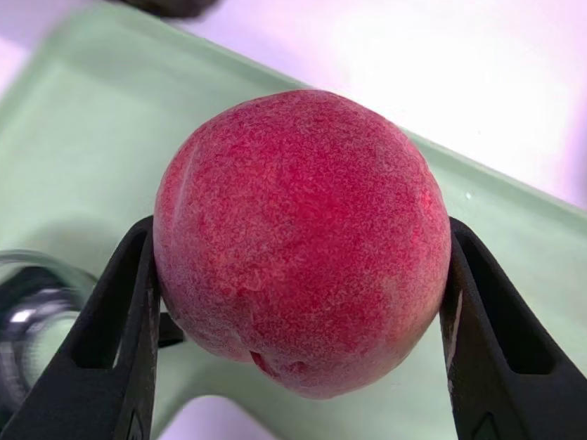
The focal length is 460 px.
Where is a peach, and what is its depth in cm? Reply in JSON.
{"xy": [301, 225], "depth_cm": 8.7}
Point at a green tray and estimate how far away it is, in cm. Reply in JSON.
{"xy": [45, 190], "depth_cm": 23.6}
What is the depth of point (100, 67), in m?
0.252
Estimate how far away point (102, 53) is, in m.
0.254
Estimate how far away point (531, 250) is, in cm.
20.1
